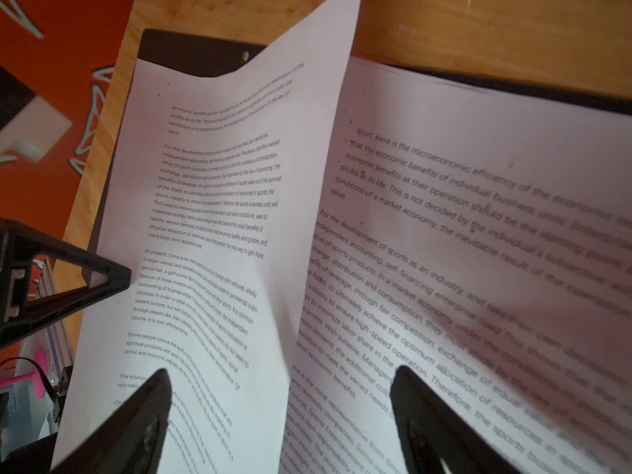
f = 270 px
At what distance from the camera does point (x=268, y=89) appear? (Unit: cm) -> roughly 17.6 cm
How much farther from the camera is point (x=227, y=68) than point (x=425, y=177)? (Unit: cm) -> roughly 7.2 cm
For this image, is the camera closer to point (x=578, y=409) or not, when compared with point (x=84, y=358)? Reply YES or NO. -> YES
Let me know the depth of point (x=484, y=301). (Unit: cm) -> roughly 12.2 cm
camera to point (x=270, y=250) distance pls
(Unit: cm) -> roughly 15.9 cm
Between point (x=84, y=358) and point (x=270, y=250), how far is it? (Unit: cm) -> roughly 18.0 cm
